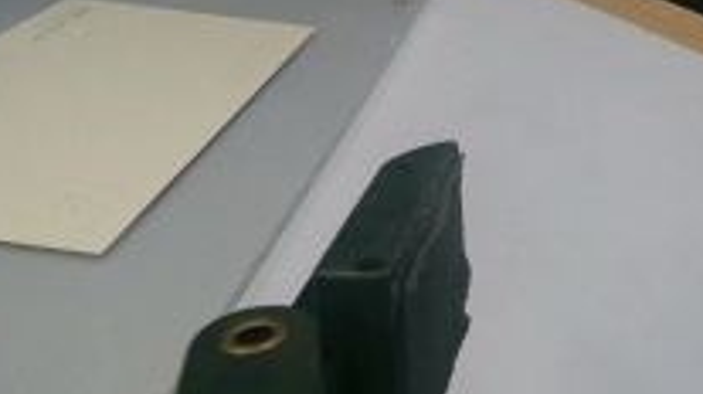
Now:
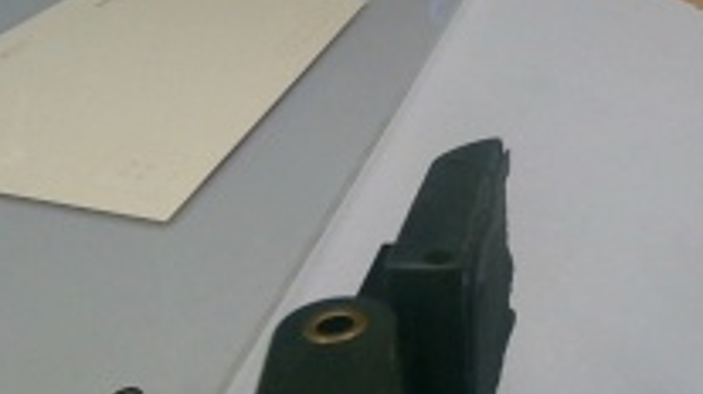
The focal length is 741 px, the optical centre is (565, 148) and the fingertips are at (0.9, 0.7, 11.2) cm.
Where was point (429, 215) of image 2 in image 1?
[365, 222]
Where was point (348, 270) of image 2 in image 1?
[291, 294]
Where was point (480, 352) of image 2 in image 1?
[413, 359]
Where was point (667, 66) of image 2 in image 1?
[618, 87]
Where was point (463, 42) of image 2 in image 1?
[413, 68]
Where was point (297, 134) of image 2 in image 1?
[240, 162]
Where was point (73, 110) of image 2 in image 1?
[5, 144]
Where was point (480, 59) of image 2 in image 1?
[430, 84]
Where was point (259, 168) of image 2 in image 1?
[201, 197]
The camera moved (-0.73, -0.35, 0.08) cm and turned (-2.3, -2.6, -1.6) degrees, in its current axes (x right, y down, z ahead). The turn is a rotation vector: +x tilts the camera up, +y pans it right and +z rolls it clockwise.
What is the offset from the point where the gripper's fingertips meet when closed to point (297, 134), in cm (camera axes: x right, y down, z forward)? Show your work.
Match in image 1: (240, 162)
Lens distortion: small
With the camera's turn undone = (240, 162) rotated by (2.3, 2.6, 1.6) degrees = (279, 124)
Parallax in x = 279 - 297 = -18 px
Pixels from centre = 279 - 565 = -286 px
Depth = (focal length × move right - pixels from centre × move ahead) / parallax = (741 × (-0.73) - (-286) × 0.08) / (-18) = (-540.93 - (-22.88)) / (-18) = -518.05 / (-18) = 28.8 cm
Right of the camera = (x - centre x) × depth / focal length = (297 - 565) × 28.8 / 741 = -10.4 cm
Down from the camera = (y - centre y) × depth / focal length = (134 - 148) × 28.8 / 741 = -0.5 cm
From the fingertips = (right, down, depth) - fingertips = (-10.4, -0.5, 28.8) - (0.9, 0.7, 11.2) = (-11.3, -1.2, 17.6) cm
If I closed now, would that point be between the fingertips? no
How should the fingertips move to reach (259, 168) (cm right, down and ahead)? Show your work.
Match in image 1: (201, 197)
Lens distortion: small, but the parallax is too slight for a reliable depth
Estimated depth ≈ 26.3 cm
Right of the camera = (x - centre x) × depth / focal length = (259 - 565) × 26.3 / 741 = -10.9 cm
Down from the camera = (y - centre y) × depth / focal length = (168 - 148) × 26.3 / 741 = 0.7 cm
From the fingertips = (right, down, depth) - fingertips = (-10.9, 0.7, 26.3) - (0.9, 0.7, 11.2) = (-11.8, 0.0, 15.1) cm
If I closed now, would that point be between the fingertips? no
